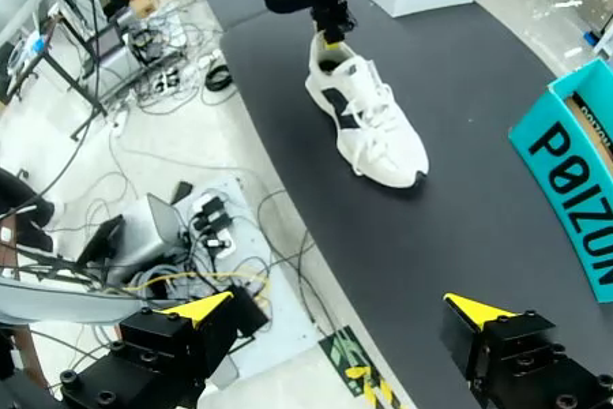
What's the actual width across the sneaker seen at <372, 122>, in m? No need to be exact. 0.10
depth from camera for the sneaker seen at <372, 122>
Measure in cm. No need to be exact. 41
